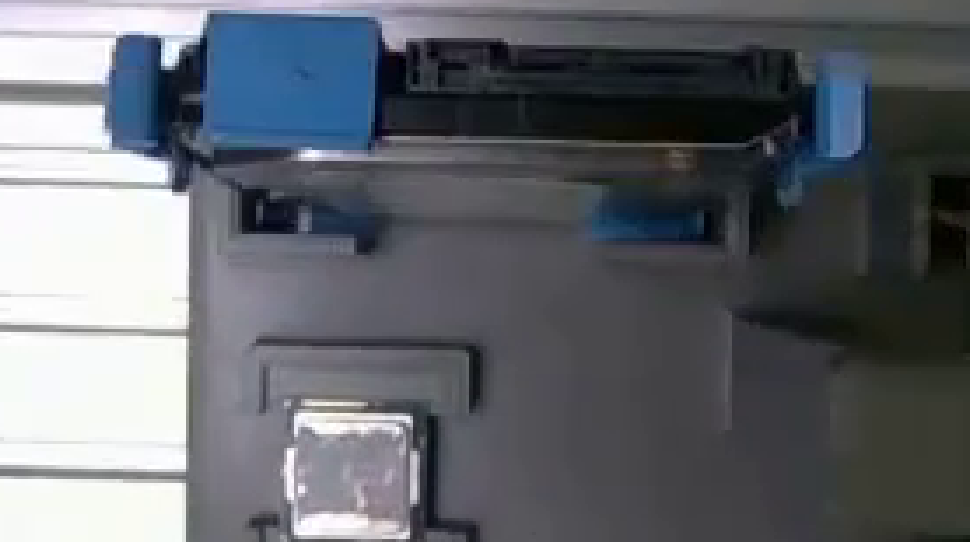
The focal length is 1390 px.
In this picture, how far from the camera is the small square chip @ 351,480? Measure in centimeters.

35.4 cm.

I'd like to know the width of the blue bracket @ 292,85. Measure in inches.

1.0 in.

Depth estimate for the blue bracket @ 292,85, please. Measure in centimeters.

21.1 cm.

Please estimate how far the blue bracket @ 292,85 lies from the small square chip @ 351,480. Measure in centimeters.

16.3 cm.

